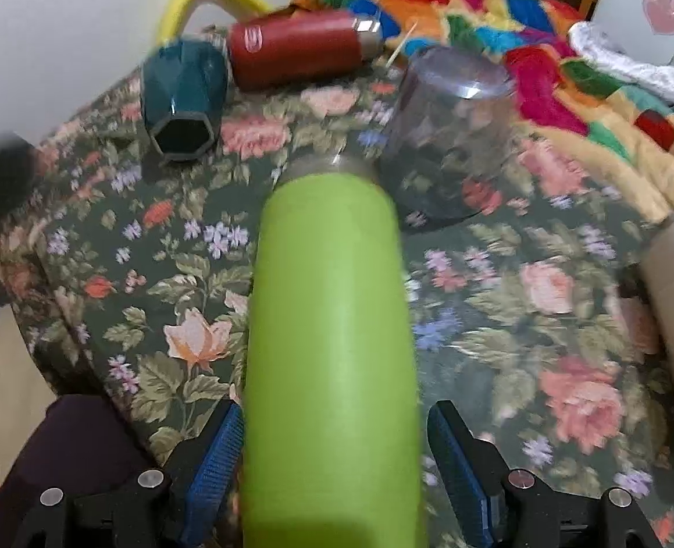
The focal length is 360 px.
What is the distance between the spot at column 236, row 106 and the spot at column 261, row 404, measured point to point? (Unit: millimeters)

roughly 256 mm

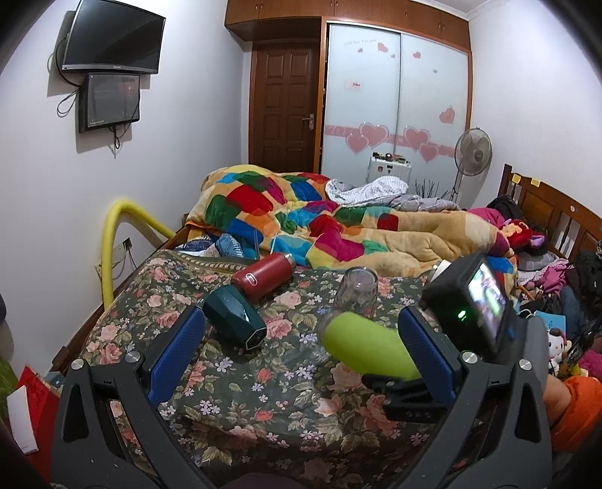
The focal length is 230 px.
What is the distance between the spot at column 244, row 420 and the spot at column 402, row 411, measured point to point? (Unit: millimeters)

roughly 196 mm

